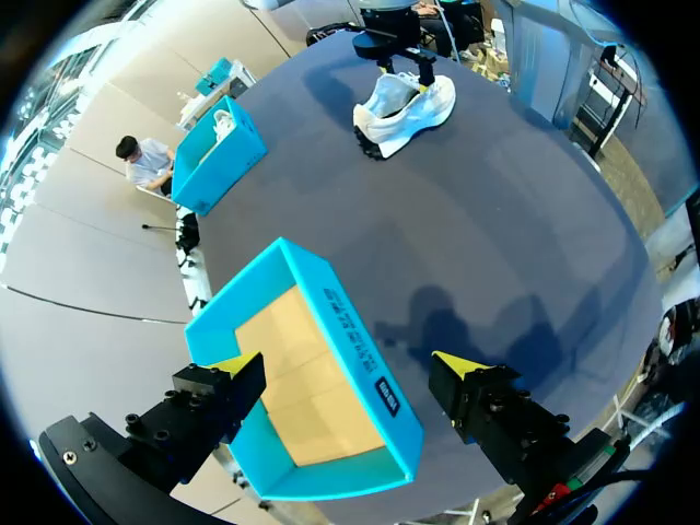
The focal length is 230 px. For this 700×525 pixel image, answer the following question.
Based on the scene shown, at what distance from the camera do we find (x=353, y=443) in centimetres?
33.9

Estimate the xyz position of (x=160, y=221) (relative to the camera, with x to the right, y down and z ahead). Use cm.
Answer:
(-192.5, -47.6, 175.9)

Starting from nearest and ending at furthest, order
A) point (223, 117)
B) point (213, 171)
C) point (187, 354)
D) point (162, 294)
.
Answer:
1. point (213, 171)
2. point (223, 117)
3. point (187, 354)
4. point (162, 294)

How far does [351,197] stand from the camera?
1.484 feet

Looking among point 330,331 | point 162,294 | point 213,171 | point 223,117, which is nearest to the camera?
point 330,331

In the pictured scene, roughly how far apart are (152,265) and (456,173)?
2148mm

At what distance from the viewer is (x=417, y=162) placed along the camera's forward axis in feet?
1.36

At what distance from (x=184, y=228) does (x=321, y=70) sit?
6.476ft

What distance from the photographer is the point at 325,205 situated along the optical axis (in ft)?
1.55

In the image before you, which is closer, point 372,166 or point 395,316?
point 395,316

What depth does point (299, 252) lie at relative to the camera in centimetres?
33.9

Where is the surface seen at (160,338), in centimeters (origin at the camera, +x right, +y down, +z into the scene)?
(-128.1, 48.1, 113.7)

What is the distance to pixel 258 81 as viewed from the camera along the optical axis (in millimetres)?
816

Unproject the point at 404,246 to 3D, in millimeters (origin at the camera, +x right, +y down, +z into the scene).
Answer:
(97, -37, 393)

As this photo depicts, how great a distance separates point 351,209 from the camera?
0.45 m

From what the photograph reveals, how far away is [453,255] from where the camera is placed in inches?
14.09

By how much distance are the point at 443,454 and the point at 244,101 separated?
1.38m

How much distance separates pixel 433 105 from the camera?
14.68 inches

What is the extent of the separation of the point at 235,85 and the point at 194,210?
1.74 meters

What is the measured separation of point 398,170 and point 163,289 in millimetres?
1920

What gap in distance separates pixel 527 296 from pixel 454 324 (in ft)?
0.46

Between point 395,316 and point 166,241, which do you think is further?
point 166,241

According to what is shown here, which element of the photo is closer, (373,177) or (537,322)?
(537,322)
